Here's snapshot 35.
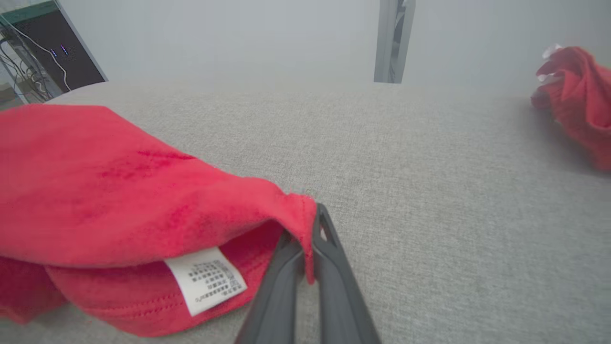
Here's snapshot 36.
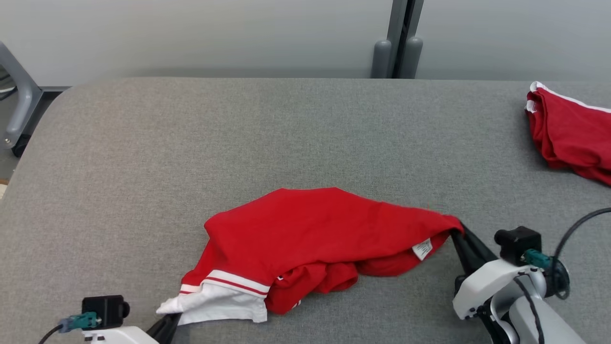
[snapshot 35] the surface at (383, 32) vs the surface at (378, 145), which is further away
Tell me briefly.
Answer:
The surface at (383, 32), it's more distant.
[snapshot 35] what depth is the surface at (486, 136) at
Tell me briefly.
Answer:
That's 189 mm.
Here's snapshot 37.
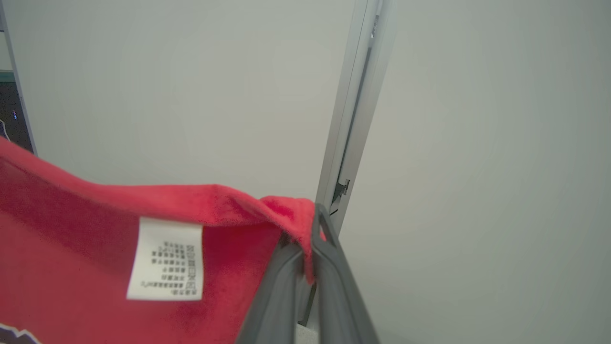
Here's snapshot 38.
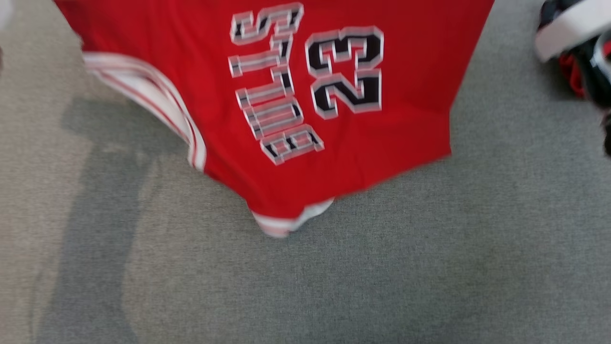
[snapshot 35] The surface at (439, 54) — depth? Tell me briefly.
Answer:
Around 492 mm.
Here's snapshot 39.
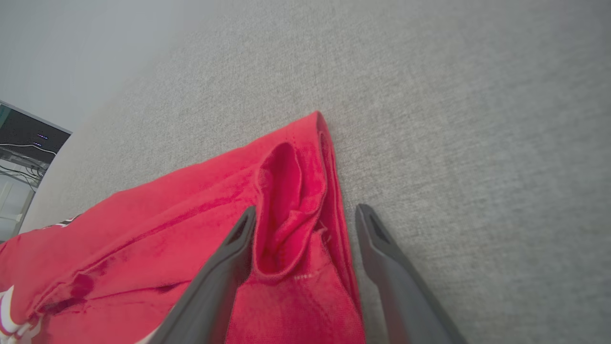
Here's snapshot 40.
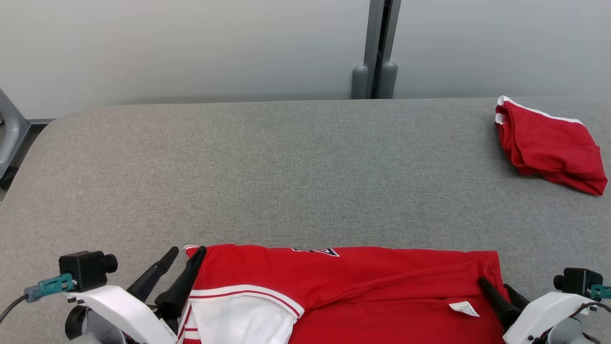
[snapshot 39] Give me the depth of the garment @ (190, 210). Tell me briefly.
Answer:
It's 127 mm away.
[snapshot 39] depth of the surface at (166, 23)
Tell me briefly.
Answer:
It's about 560 mm away.
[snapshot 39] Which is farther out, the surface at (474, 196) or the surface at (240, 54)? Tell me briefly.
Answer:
the surface at (240, 54)
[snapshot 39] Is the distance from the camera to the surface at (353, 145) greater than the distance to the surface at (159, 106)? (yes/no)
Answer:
no
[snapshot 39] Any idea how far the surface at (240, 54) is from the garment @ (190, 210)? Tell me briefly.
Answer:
It's about 121 mm.
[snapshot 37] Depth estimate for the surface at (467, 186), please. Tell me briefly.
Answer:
I'd say 406 mm.
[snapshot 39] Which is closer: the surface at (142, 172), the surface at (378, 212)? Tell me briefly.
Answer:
It looks like the surface at (378, 212) is nearer.
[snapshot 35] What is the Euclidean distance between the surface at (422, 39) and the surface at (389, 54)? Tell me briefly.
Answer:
Estimated: 67 mm.
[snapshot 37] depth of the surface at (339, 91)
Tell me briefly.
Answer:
About 421 mm.
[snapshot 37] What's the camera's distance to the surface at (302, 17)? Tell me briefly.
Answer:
The surface at (302, 17) sits about 399 mm away.
